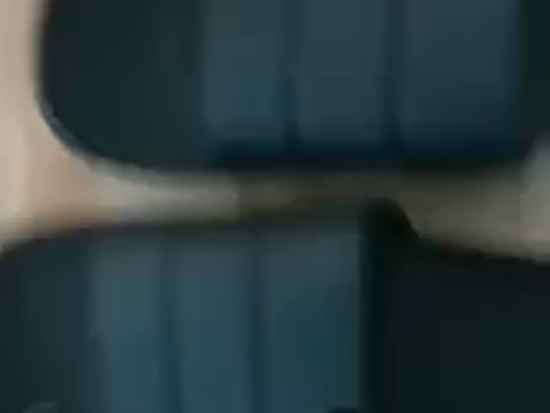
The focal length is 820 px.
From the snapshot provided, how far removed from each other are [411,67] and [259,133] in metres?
0.037

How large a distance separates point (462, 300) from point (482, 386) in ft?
0.074

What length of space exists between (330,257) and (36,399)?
9.1cm

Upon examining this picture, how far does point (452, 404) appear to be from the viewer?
0.717ft

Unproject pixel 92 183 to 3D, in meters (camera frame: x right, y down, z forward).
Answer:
(-0.059, -0.008, 0.261)

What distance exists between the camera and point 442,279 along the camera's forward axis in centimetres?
22.0

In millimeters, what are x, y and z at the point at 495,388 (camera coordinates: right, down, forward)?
(55, 47, 218)

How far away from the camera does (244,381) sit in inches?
7.82

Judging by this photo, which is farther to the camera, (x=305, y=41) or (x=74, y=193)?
(x=74, y=193)

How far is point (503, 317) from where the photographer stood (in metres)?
0.219

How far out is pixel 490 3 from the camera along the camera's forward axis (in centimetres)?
19.0

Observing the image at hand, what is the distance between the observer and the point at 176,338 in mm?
204

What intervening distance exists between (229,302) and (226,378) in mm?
19

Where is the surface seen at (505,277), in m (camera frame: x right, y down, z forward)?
(0.057, 0.019, 0.220)

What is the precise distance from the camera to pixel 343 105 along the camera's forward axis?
198 millimetres

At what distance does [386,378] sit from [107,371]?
7.3 cm

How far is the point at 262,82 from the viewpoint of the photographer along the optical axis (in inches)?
8.08

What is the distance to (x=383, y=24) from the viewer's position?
0.644ft

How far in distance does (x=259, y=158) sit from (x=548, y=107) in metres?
0.070

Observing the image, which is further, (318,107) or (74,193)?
(74,193)
